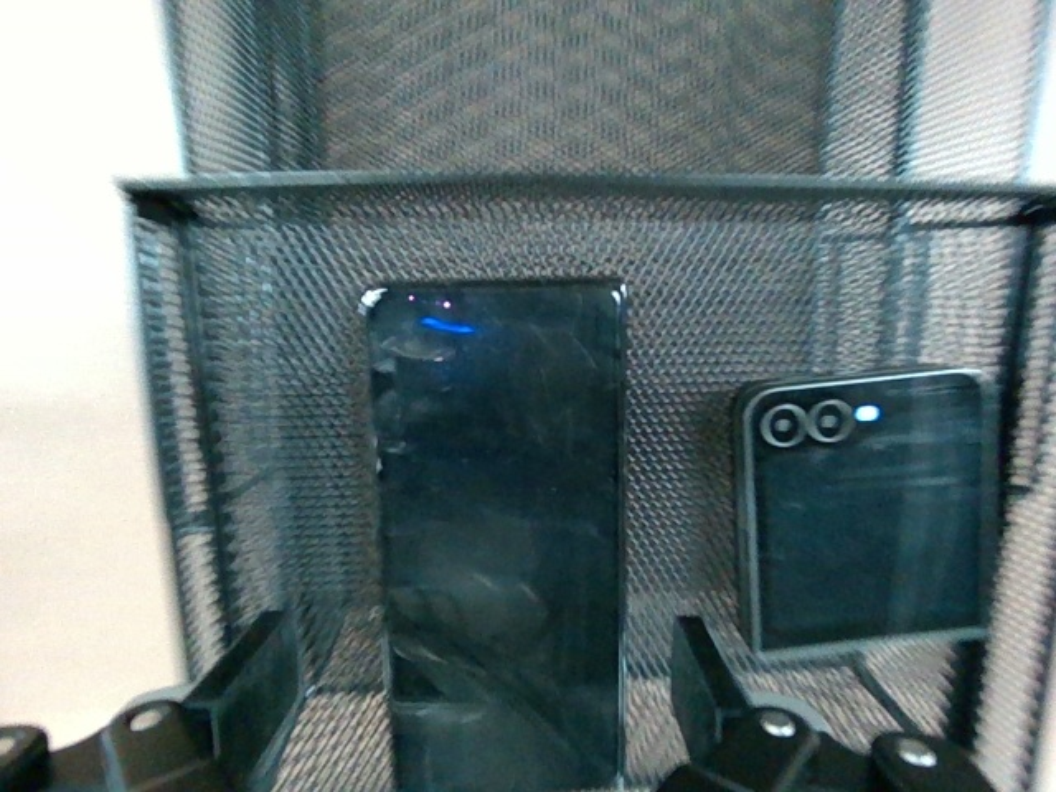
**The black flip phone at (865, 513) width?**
Best guess: 0.077 meters.

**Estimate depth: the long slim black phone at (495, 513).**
Estimated at 0.177 meters.

